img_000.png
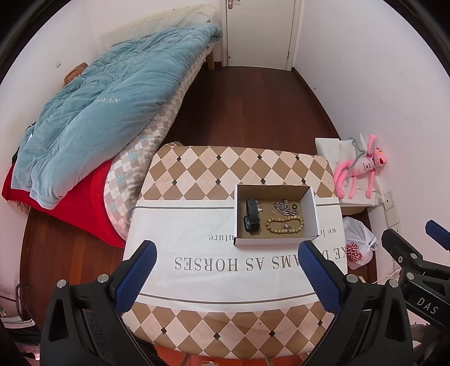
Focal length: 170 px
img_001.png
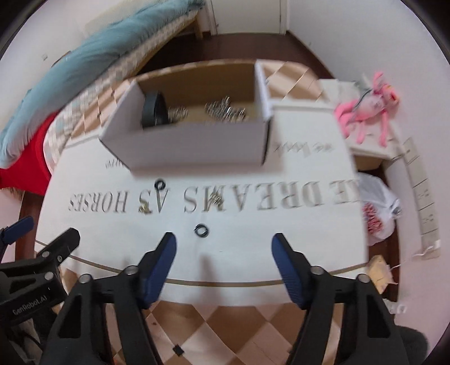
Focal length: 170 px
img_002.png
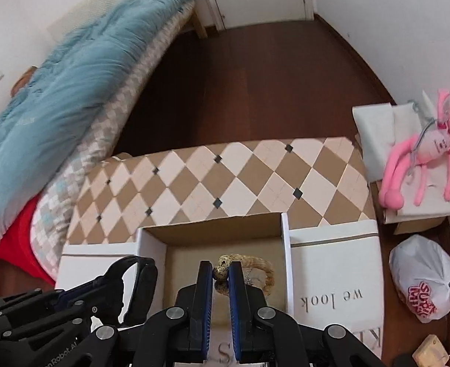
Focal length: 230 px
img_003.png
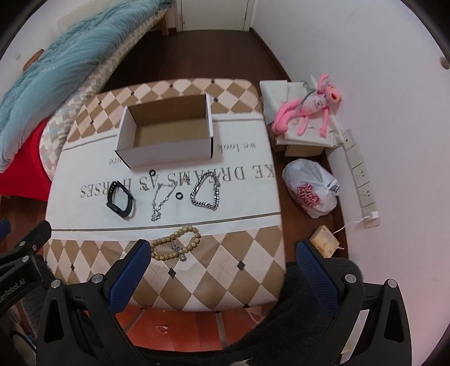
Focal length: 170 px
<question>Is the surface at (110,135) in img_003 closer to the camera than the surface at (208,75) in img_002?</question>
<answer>yes</answer>
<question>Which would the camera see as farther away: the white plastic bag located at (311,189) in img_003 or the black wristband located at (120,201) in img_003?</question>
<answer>the white plastic bag</answer>
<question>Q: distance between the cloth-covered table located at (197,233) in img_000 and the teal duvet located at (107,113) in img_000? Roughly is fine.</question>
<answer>46 centimetres</answer>
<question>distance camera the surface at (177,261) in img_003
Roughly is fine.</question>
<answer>28 centimetres</answer>
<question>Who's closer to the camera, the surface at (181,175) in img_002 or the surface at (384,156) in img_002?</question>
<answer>the surface at (181,175) in img_002</answer>
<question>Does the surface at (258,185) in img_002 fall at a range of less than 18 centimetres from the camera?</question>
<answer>no</answer>
